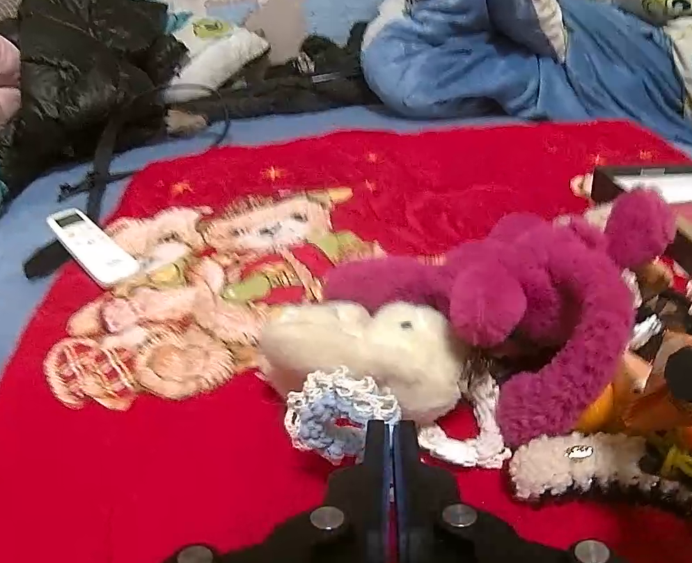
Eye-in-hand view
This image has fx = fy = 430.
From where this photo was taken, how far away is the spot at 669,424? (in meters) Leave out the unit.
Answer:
0.130
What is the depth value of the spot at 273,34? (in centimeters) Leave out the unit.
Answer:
108.7
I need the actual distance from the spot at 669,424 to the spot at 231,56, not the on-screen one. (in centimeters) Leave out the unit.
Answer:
116.2
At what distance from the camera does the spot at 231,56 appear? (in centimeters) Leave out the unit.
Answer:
98.5
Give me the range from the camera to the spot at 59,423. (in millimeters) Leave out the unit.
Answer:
224
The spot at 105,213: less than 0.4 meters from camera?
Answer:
nope
